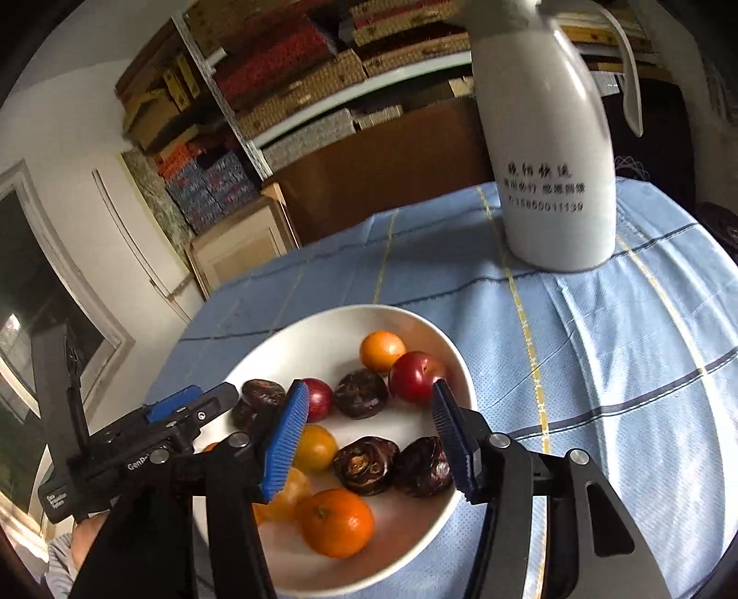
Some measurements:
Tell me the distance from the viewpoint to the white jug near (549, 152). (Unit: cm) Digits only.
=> 17.4
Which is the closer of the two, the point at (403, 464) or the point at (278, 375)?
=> point at (403, 464)
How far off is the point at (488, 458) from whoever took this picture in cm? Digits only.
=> 7.2
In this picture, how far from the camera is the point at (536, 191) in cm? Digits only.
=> 20.7
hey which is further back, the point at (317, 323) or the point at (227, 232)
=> point at (227, 232)
